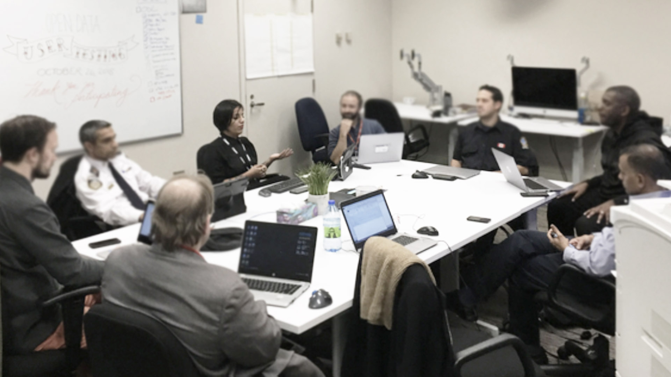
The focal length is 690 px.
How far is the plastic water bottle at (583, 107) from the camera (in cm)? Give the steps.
Edge pixels: (583, 91), (582, 123)
Actual size parallel to the image plane ≈ 25.7 cm
Size in the image = √((583 - 582)² + (123 - 91)²) = 32 px
Depth = focal length × actual size / size in the image = 690 × 25.7 / 32 = 554.2 cm
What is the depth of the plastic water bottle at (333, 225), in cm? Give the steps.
Edge pixels: (331, 199), (332, 251)
Actual size parallel to the image plane ≈ 22.3 cm
Size in the image = √((332 - 331)² + (251 - 199)²) = 52 px
Depth = focal length × actual size / size in the image = 690 × 22.3 / 52 = 295.9 cm
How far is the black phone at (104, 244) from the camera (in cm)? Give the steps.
Edge pixels: (89, 246), (120, 240)
Actual size parallel to the image plane ≈ 12.8 cm
Size in the image = √((120 - 89)² + (246 - 240)²) = 32 px
Depth = focal length × actual size / size in the image = 690 × 12.8 / 32 = 276.0 cm
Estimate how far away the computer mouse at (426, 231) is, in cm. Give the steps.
Edge pixels: (417, 230), (439, 233)
Actual size parallel to the image plane ≈ 10.0 cm
Size in the image = √((439 - 417)² + (233 - 230)²) = 22 px
Depth = focal length × actual size / size in the image = 690 × 10.0 / 22 = 313.6 cm
